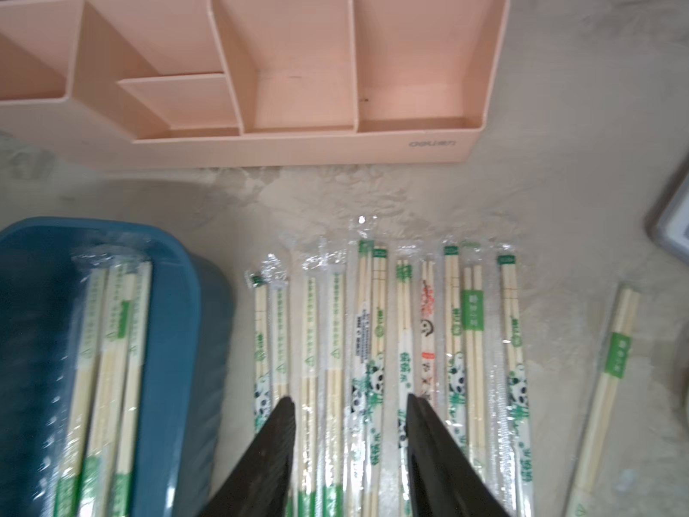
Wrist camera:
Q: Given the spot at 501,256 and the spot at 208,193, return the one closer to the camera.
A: the spot at 501,256
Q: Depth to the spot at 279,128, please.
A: 21.8 centimetres
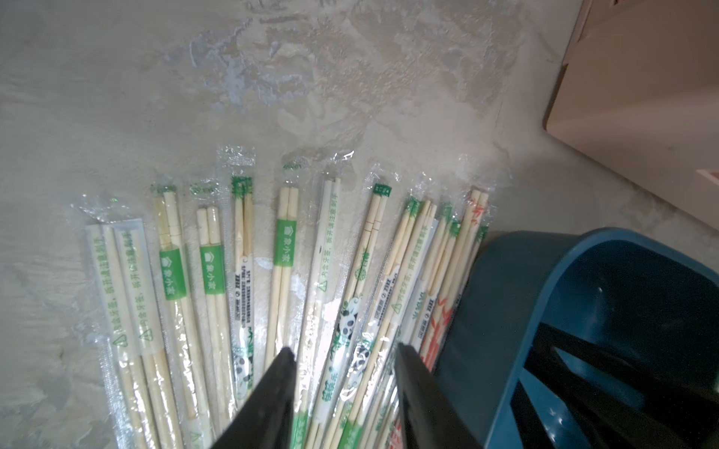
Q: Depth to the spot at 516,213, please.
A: 19.5 centimetres
